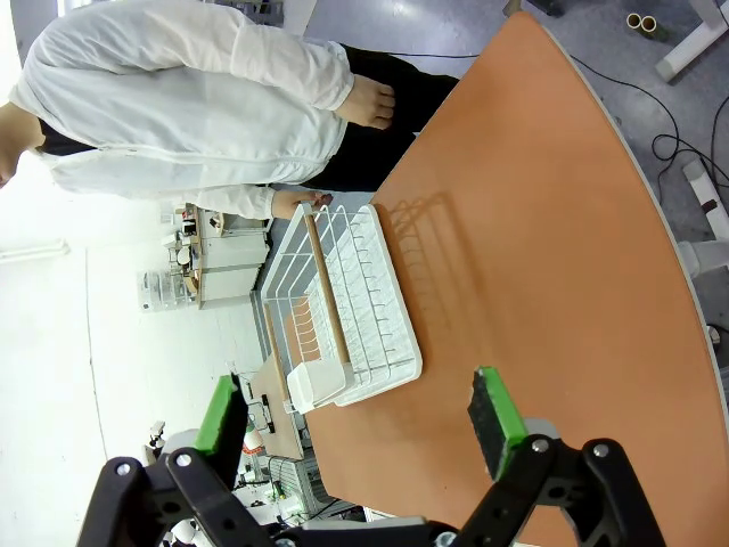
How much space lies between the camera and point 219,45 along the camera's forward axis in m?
0.49

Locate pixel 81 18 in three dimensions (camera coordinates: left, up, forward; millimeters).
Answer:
(411, 380, 404)

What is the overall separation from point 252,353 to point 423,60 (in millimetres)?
2942

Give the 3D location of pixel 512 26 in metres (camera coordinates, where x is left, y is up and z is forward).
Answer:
(-0.172, 0.299, 0.399)

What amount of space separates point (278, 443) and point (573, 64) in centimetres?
195.9

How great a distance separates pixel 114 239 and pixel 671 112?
4.25 metres

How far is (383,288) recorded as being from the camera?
0.74 meters

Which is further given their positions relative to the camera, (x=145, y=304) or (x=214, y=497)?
(x=145, y=304)

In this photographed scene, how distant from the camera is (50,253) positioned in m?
3.17

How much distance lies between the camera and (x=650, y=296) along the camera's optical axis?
0.983 feet

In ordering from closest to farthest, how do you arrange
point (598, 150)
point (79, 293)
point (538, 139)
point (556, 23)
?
point (598, 150) < point (538, 139) < point (556, 23) < point (79, 293)

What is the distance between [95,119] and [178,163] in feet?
0.60

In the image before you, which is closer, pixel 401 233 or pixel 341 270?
pixel 401 233

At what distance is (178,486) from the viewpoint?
0.08 m

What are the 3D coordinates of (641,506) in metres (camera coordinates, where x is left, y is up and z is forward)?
(-0.061, -0.050, 0.067)

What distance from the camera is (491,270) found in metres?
0.49

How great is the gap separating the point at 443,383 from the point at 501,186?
0.30m

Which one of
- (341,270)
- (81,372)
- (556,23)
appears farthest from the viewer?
(81,372)

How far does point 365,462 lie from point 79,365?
3.23m

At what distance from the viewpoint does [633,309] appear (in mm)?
317

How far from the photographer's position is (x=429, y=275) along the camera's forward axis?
609mm

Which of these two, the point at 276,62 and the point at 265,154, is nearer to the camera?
the point at 276,62

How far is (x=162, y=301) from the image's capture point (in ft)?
11.70
